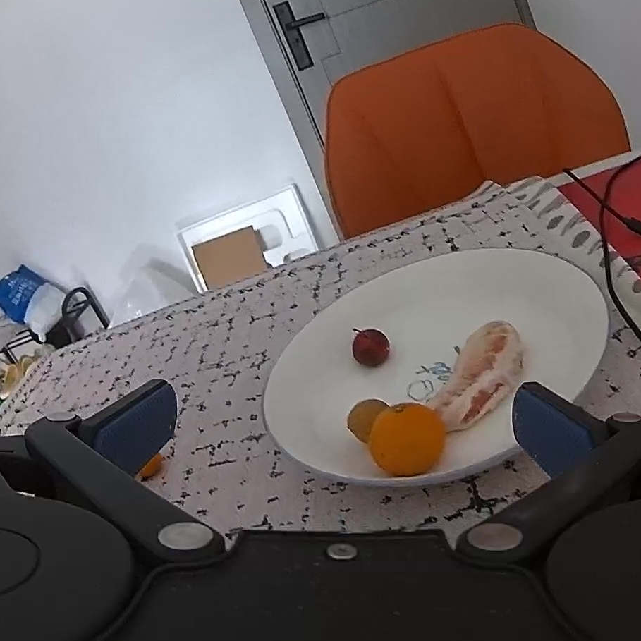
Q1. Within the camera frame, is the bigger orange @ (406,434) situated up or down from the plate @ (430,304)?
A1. down

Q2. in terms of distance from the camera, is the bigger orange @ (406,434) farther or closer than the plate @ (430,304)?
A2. closer

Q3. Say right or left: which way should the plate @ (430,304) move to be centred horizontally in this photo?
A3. left

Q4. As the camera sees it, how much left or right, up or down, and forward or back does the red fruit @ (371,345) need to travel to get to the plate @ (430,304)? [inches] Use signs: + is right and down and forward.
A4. 1.7, -1.0, 0.9

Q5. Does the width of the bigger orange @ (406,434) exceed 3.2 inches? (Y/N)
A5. N.

